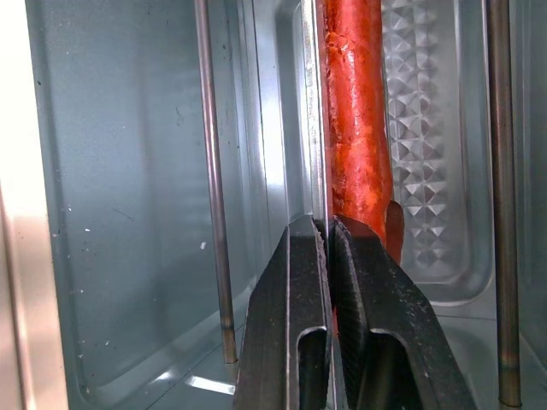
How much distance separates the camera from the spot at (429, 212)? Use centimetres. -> Looks like 22.7 cm.
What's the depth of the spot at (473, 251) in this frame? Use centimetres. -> 21.9 cm, roughly.
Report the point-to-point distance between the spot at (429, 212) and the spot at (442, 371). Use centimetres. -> Roughly 19.3 cm in a straight line.
